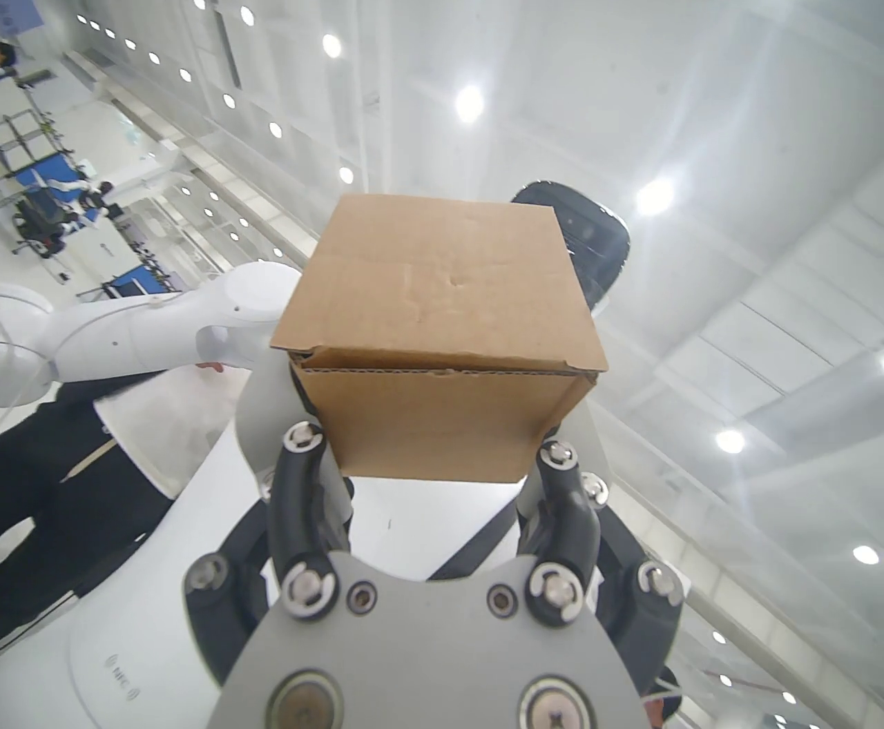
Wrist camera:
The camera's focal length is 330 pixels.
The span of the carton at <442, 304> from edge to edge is 8 centimeters.
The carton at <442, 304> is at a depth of 9 centimeters.
